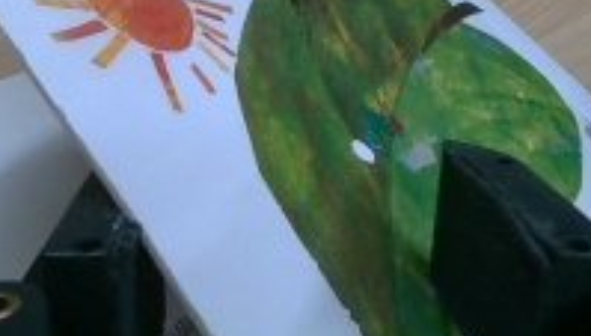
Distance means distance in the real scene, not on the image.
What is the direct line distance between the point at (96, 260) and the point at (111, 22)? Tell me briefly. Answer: Somewhere around 1.5 inches.
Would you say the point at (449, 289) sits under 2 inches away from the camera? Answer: no
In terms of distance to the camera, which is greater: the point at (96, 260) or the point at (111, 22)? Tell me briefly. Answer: I think the point at (111, 22).
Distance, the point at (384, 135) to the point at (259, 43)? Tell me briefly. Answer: About 1.2 inches, straight-line.
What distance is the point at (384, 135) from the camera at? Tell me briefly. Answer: I'd estimate 4.8 inches.
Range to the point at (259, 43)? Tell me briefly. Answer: The depth is 4.5 inches.
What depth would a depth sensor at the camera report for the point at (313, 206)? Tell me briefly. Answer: That's 3.7 inches.
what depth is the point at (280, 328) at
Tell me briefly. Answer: Maybe 3.1 inches.
